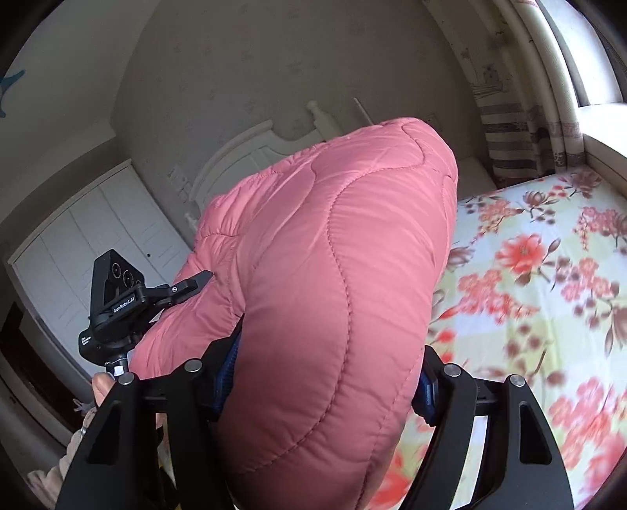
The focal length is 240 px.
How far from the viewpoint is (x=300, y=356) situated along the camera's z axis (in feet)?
0.238

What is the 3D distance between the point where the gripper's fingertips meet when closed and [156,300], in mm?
149

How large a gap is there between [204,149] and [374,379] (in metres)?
1.802

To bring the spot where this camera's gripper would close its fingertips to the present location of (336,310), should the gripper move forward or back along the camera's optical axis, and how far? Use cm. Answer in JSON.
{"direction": "back", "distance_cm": 5.3}

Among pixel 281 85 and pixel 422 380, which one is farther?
pixel 281 85

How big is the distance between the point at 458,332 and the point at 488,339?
38 mm

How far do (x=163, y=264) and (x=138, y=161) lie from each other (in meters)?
1.116

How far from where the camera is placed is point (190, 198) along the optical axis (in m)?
1.761

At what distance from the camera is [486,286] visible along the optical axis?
252 mm

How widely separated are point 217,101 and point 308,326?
64.05 inches

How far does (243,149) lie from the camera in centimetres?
129.8

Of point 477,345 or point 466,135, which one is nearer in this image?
point 477,345

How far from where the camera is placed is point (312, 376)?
0.068m

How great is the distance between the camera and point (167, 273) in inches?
82.69

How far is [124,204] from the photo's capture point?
6.112 feet

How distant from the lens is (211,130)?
1.345 meters

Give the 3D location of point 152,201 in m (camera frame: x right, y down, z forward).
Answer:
(-1.715, -0.618, 2.103)

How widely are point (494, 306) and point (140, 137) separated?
8.683 feet

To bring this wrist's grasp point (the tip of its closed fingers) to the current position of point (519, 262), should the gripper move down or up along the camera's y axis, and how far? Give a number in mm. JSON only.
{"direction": "up", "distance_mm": 34}

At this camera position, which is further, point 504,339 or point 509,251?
point 509,251

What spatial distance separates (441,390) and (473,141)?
3.826 feet

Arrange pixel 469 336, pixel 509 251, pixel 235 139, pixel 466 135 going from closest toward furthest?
pixel 469 336, pixel 509 251, pixel 466 135, pixel 235 139

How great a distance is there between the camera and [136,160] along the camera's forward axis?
185.4 centimetres

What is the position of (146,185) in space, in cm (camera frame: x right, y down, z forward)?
(-176.9, -78.9, 202.4)

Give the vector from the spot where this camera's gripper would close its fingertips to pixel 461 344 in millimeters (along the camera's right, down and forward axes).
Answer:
(155, 54, 86)

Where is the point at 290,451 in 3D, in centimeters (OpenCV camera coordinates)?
(-0.7, 5.8, 5.7)

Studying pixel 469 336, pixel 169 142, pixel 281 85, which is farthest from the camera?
pixel 169 142
